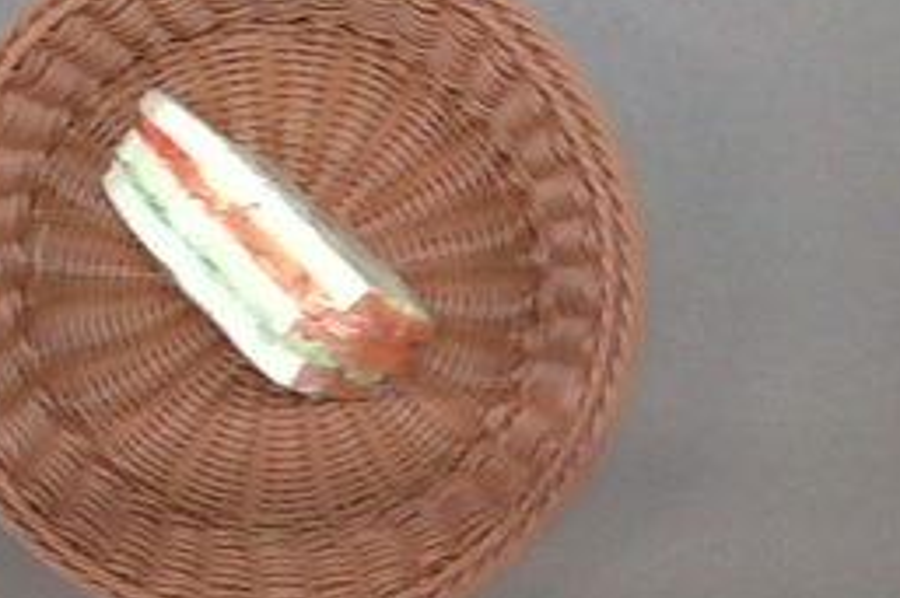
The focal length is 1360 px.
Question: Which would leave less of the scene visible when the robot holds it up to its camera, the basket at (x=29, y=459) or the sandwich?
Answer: the basket

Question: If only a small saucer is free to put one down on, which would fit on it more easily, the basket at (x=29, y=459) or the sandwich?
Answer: the sandwich

